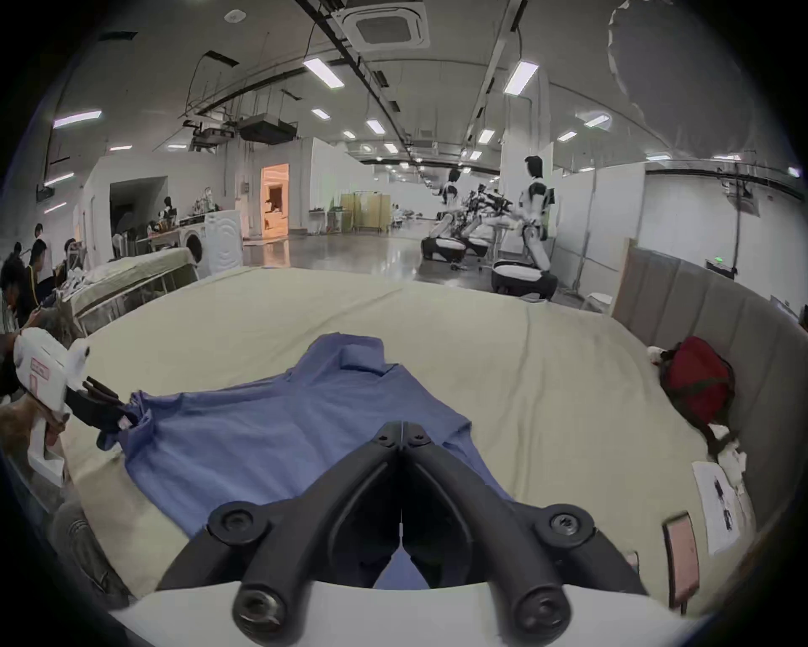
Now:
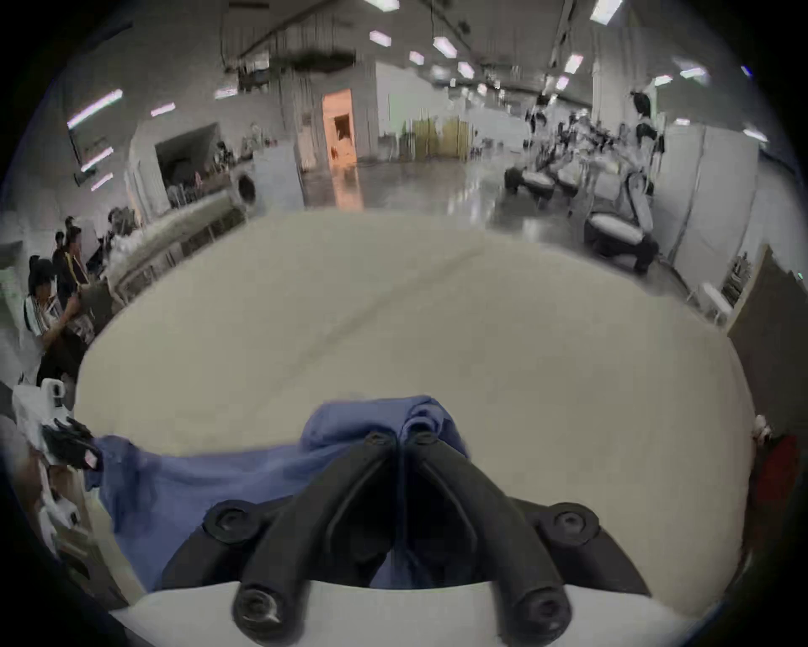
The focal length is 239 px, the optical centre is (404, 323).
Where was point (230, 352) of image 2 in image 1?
[237, 345]
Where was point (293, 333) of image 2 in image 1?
[284, 333]
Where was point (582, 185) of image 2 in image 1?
[491, 243]
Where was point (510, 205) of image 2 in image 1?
[427, 268]
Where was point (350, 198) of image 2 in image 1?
[284, 267]
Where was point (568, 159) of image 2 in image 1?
[478, 222]
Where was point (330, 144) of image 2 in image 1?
[263, 215]
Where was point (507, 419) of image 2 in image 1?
[421, 355]
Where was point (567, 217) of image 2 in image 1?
[478, 273]
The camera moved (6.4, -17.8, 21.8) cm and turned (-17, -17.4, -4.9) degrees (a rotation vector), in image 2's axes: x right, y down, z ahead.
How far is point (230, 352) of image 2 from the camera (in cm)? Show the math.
Match in image 1: (237, 345)
Lens distortion: too large to triangulate
Depth ~ 33.0 cm
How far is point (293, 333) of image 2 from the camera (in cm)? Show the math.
Match in image 1: (284, 333)
Lens distortion: too large to triangulate
Depth ~ 35.6 cm
